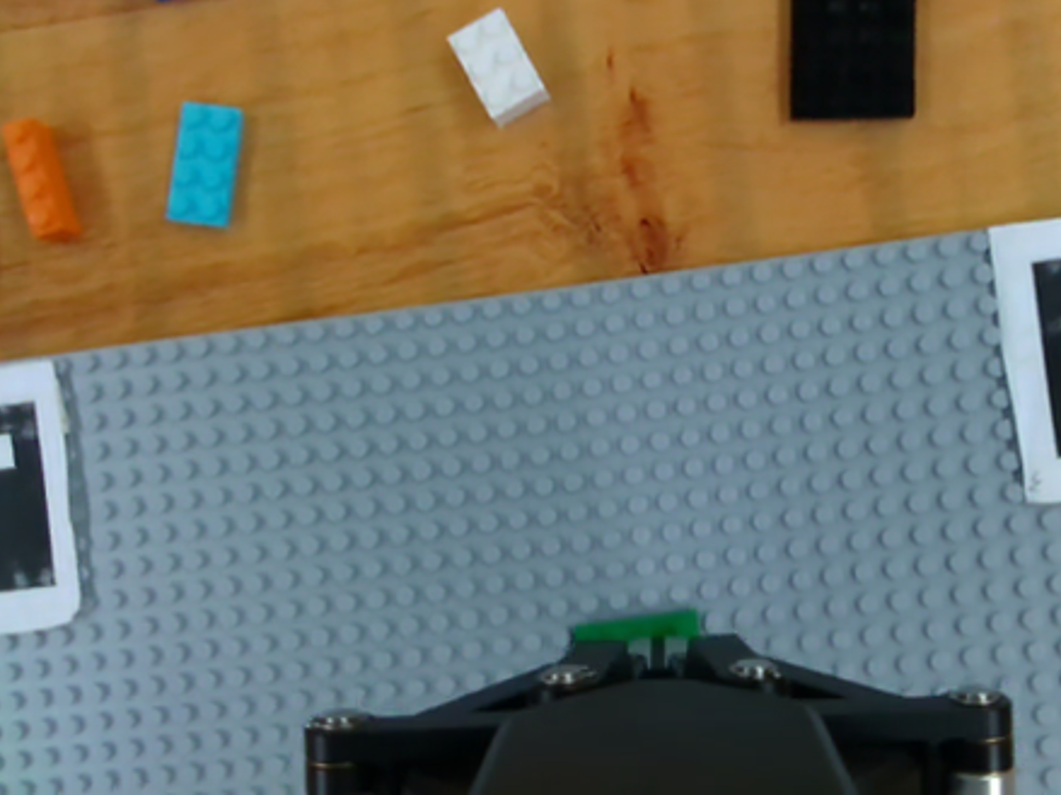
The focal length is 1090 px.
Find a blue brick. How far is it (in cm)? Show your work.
Position in the image: (209, 122)
Edge pixels: (197, 222), (213, 108)
Apparent size = sqrt((213 - 197)**2 + (222 - 108)**2) = 115 px
Physical size ~ 3.1 cm
Distance = focal length * physical size / apparent size = 1090 * 3.1 / 115 = 29.4 cm
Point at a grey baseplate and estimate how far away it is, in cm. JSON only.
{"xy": [385, 491], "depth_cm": 28.4}
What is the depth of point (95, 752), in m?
0.288
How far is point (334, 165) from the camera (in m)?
0.290
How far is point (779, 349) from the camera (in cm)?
27.8
